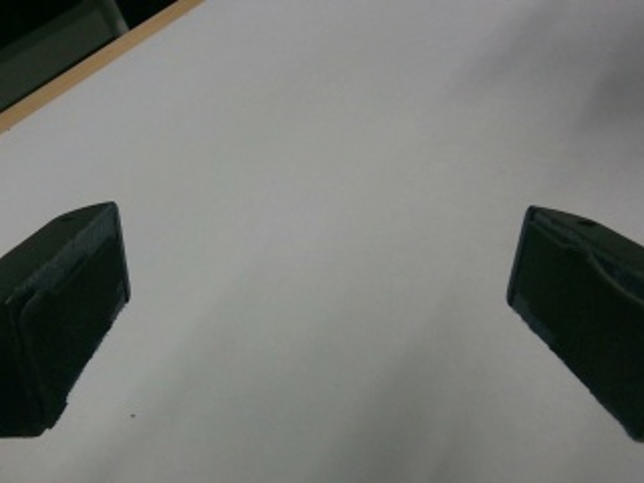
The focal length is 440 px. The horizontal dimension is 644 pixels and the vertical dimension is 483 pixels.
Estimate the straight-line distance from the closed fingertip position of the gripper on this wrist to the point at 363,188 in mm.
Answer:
109

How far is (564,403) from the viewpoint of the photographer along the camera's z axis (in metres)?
0.135

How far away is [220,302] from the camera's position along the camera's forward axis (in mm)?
181

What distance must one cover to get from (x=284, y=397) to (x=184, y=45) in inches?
13.00

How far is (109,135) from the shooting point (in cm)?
29.0

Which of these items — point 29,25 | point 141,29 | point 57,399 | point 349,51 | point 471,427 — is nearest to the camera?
point 57,399

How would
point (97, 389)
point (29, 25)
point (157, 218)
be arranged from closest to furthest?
1. point (97, 389)
2. point (157, 218)
3. point (29, 25)

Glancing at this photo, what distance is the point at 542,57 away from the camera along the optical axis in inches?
10.18

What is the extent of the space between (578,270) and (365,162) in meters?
0.154

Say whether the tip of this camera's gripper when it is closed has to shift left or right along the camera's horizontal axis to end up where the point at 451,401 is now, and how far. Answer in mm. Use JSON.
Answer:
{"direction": "right", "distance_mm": 45}

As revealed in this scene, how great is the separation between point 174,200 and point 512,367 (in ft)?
0.581

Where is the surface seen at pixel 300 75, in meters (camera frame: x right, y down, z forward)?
(-0.015, -0.113, 0.296)

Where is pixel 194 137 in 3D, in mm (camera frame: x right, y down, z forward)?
(-80, -65, 268)

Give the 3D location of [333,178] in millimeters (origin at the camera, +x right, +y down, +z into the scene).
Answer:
(5, -32, 221)

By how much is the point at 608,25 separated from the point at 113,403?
32.7 cm

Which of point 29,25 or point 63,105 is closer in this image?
point 63,105

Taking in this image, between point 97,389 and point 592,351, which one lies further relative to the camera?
point 97,389

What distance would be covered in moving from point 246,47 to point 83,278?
31.0 cm

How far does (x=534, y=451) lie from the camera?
0.420ft

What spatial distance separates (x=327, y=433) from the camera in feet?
0.458

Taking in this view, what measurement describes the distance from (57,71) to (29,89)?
4.74 inches

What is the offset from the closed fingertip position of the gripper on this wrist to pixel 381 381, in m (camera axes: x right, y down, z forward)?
(0.024, 0.051, 0.040)

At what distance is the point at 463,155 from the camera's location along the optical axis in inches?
8.46

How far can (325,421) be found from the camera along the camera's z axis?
142 mm

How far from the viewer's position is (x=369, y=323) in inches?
6.44

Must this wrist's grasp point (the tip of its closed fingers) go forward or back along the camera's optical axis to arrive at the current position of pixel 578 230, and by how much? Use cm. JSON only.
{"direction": "back", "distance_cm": 2.3}
